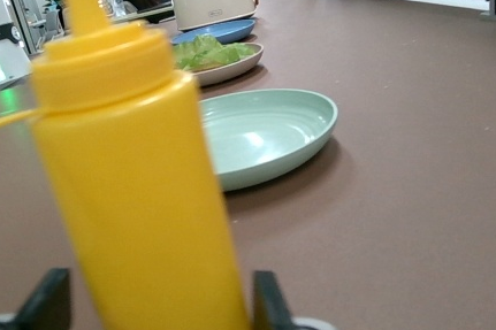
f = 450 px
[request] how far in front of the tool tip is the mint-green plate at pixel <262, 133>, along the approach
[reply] 255mm.
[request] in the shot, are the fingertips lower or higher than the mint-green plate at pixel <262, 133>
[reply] Lower.
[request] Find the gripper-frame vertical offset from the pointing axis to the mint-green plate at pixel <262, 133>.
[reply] 24mm up.
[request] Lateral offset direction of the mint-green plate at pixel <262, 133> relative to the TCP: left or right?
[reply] Right.
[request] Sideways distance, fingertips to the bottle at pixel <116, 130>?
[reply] 7mm left.
